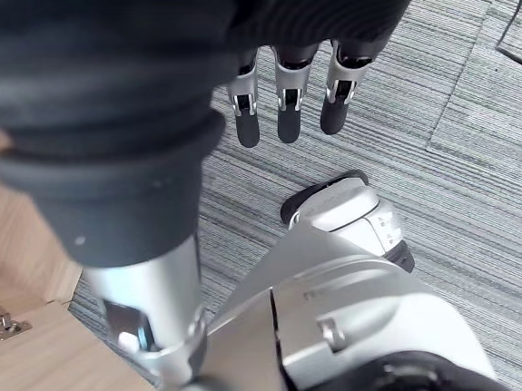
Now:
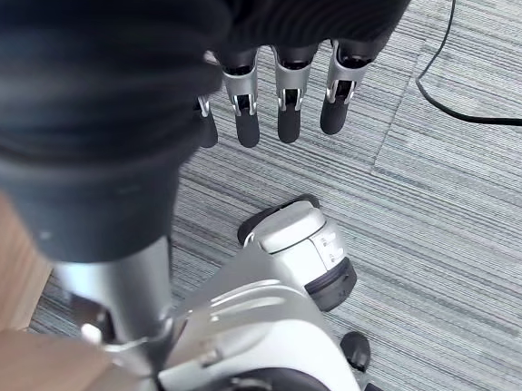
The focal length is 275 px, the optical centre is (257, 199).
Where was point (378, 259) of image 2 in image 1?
[430, 240]
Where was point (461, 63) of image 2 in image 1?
out of view
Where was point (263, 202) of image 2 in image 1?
[307, 179]
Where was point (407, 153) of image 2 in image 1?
[467, 128]
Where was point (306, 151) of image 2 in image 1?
[355, 124]
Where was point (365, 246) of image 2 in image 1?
[417, 227]
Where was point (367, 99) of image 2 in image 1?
[424, 67]
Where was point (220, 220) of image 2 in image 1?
[261, 198]
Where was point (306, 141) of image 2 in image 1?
[355, 115]
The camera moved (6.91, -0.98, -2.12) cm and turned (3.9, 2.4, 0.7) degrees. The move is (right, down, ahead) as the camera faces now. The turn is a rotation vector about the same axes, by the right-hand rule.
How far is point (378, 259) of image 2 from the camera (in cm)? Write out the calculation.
In image 1: (430, 240)
Lens distortion: small
Without the rotation = (430, 240) rotated by (-3.9, -2.4, -0.7) degrees = (417, 256)
Parallax in x = 417 - 378 = 39 px
Pixels from centre = 417 - 257 = 160 px
Depth = (focal length · move right - pixels from centre · move ahead) / parallax = (275 · 6.91 - 160 · (-2.12)) / 39 = (1900.25 - (-339.2)) / 39 = 2239.45 / 39 = 57.4 cm
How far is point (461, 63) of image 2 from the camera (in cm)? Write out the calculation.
In image 1: out of view, so can't triangulate
Estimated depth ≈ 58.4 cm
